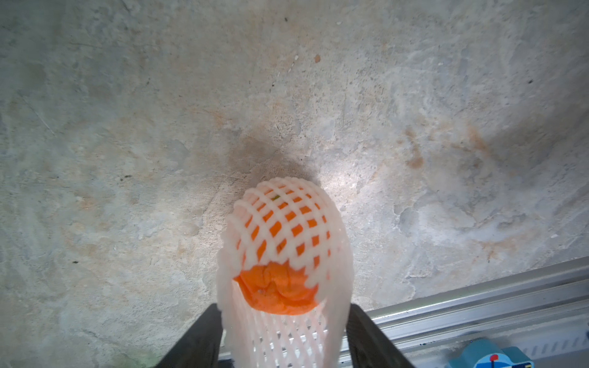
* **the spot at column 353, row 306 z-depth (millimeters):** 89
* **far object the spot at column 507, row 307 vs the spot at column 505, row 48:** spot at column 507, row 307
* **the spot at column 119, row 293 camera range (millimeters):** 179
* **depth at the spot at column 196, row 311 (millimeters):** 192
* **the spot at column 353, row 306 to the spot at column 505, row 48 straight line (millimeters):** 162
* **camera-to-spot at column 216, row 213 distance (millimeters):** 153
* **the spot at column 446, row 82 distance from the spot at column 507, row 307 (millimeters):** 225
